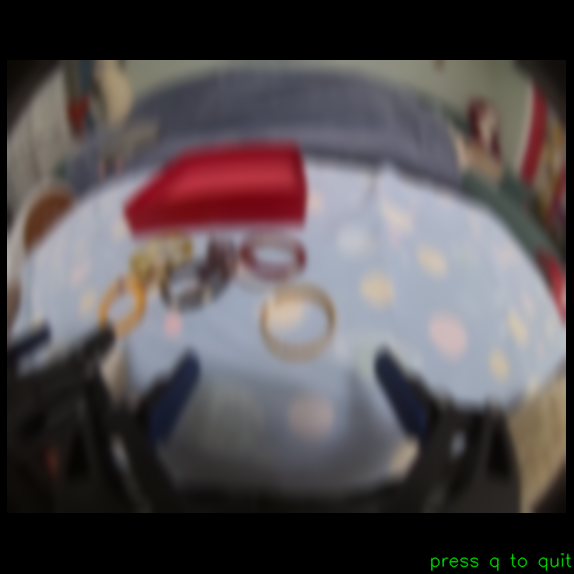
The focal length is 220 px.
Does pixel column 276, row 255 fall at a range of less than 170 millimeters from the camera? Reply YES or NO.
NO.

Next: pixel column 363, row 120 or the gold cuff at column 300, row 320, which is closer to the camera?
The gold cuff at column 300, row 320.

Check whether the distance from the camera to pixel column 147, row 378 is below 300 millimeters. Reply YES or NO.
YES.

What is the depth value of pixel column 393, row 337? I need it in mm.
About 158 millimeters.

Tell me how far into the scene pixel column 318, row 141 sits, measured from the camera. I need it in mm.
About 774 millimeters.

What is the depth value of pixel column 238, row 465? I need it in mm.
About 100 millimeters.

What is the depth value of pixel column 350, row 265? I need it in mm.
About 206 millimeters.

